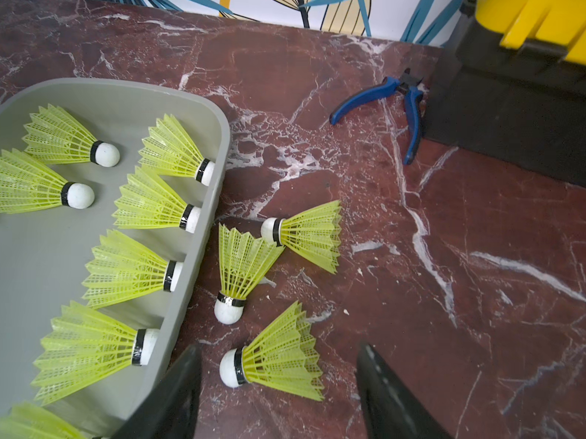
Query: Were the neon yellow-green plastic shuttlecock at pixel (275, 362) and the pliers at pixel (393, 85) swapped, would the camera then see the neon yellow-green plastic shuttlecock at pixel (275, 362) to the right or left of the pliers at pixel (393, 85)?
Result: Right.
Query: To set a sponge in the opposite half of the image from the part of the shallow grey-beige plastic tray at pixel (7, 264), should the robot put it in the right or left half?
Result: Right.
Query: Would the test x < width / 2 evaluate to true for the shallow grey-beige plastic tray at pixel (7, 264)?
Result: Yes.
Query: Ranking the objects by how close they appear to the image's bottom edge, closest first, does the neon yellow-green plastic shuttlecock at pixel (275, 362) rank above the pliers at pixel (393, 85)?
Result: Yes.
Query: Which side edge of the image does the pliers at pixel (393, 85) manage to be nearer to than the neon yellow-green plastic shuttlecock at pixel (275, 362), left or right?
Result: Right.
